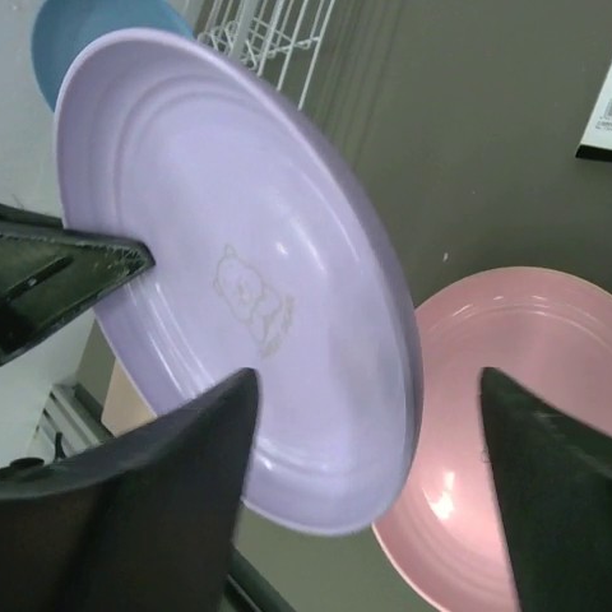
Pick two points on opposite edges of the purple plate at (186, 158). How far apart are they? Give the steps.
Actual size: about 18.0 cm
Opposite edges: (119, 32), (366, 526)
Size in pixels = sqrt((366 - 119)^2 + (526 - 32)^2) = 552 px
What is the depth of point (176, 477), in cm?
8.5
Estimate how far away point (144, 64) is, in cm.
16.4
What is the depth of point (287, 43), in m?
0.57
